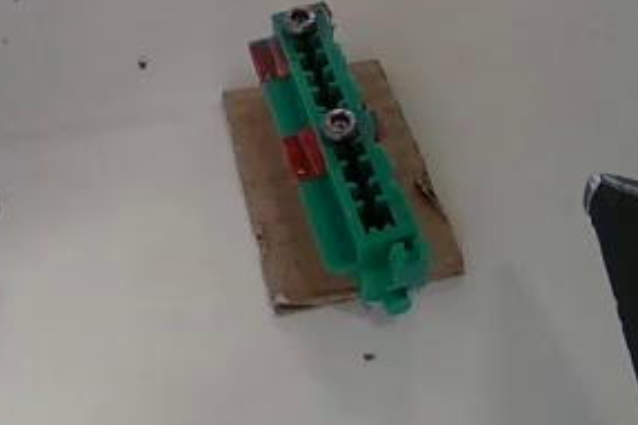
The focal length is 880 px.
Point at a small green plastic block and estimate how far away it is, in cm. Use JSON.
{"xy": [363, 219], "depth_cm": 12.0}
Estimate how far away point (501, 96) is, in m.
0.14
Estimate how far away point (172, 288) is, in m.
0.13
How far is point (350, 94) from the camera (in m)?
0.13
